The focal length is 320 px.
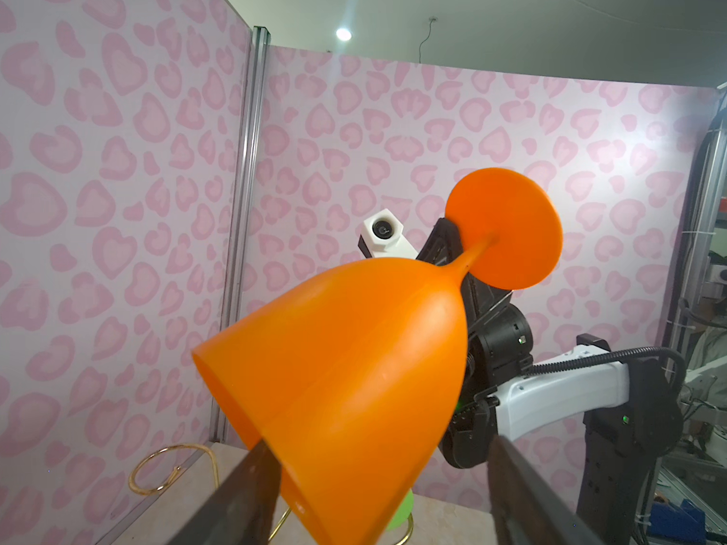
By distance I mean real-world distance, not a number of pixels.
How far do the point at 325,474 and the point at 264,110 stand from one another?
0.869m

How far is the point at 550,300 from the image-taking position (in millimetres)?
730

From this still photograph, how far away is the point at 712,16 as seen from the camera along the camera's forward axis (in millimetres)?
1772

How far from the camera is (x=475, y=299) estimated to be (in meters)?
0.241

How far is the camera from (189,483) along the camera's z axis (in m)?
0.699

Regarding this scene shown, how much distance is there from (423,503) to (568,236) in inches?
25.77

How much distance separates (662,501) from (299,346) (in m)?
1.111

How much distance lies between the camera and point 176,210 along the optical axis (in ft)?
2.120

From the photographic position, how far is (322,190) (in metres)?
0.804

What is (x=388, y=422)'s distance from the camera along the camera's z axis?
96 millimetres

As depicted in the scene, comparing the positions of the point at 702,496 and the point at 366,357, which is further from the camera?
the point at 702,496

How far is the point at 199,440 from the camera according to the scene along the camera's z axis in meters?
0.826

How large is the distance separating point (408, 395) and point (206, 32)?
2.606 ft

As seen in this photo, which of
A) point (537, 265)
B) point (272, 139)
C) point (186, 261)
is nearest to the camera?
point (537, 265)

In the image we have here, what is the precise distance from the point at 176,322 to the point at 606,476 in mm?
765

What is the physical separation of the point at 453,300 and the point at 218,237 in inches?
29.68

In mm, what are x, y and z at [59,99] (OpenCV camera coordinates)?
(-391, -209, 436)

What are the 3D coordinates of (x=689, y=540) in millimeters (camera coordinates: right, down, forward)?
(746, 571, 697)

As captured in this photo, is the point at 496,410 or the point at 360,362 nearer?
the point at 360,362

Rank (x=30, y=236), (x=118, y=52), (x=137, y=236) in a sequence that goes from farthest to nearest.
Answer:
(x=137, y=236), (x=118, y=52), (x=30, y=236)

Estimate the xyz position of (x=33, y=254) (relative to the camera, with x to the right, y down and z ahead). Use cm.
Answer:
(-41.7, -2.2, 43.2)

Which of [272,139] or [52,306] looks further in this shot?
[272,139]

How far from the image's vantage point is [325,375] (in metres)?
0.092
